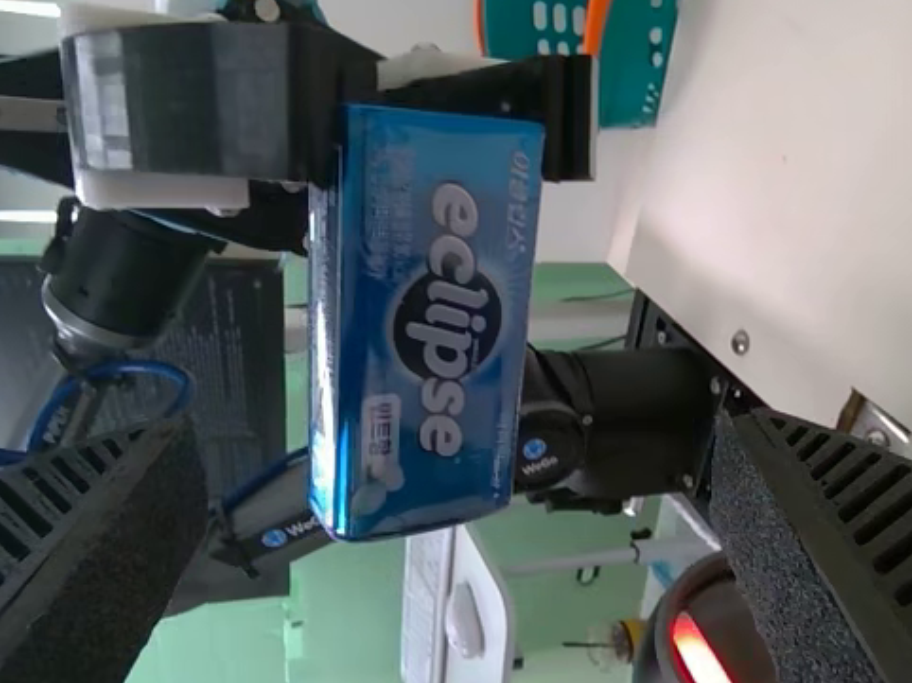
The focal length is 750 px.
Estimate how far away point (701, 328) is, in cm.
45.8
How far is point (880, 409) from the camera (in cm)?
33.3
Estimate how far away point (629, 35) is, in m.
0.461
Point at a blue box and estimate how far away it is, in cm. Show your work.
Pixel: (424, 231)
Endpoints: (394, 533), (433, 113)
Span in the image = sqrt((433 - 394)^2 + (533 - 113)^2) = 422 px
Real span: about 7.5 cm
Distance = focal length * real span / span in the image = 750 * 7.5 / 422 = 13.3 cm
